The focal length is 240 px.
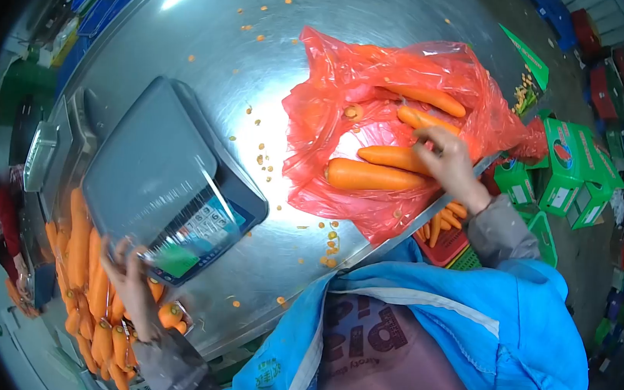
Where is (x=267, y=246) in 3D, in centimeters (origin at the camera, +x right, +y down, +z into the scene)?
(-9.2, 10.4, 46.9)

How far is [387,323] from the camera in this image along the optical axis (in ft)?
0.67

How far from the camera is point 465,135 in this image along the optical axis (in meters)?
0.37

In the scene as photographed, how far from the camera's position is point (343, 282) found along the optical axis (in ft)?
1.01

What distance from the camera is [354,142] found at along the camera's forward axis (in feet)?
1.46

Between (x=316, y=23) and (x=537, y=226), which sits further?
(x=537, y=226)

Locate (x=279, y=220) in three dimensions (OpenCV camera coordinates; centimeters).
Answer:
(-6.4, 5.1, 46.7)

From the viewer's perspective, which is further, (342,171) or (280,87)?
(280,87)

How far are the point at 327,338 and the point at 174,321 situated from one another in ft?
1.43

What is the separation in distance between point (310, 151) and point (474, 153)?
323mm

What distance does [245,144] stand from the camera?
18.05 inches

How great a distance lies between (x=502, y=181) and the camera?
78.1 cm

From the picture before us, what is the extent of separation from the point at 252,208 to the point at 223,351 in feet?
1.23

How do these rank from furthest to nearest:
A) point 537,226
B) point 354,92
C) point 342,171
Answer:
point 537,226 → point 354,92 → point 342,171

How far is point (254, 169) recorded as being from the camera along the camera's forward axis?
1.508 ft

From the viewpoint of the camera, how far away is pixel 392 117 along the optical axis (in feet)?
1.41

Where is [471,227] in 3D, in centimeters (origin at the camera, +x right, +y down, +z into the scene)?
(22.1, 4.3, 27.0)

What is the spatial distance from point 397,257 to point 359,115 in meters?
0.33

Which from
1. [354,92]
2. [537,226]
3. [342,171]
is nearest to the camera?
[342,171]

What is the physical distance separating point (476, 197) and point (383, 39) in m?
0.40

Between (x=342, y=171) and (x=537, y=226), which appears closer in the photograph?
(x=342, y=171)

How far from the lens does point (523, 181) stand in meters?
0.70

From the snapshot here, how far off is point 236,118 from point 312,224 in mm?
270
